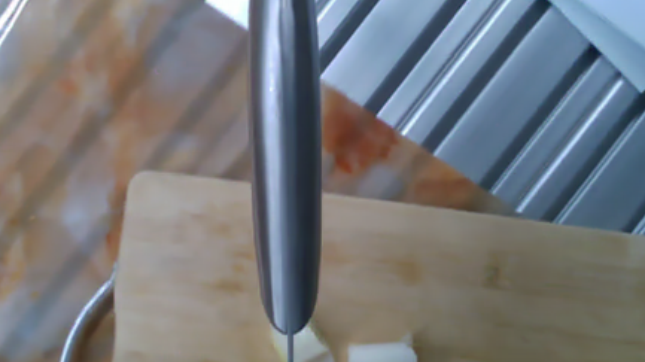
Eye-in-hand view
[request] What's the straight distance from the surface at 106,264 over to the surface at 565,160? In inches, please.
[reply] About 10.7in
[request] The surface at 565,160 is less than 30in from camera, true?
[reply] Yes
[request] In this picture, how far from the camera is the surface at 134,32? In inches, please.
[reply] About 15.4in
